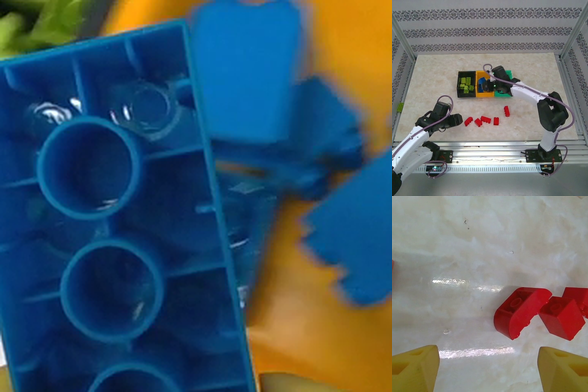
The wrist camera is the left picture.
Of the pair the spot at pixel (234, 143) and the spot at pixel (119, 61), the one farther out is the spot at pixel (234, 143).
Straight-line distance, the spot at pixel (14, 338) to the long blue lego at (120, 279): 1.6 cm.
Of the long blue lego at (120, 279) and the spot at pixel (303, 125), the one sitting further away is the spot at pixel (303, 125).
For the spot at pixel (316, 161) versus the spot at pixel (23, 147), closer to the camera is the spot at pixel (23, 147).
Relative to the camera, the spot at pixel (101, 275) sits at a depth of 8.3 cm.
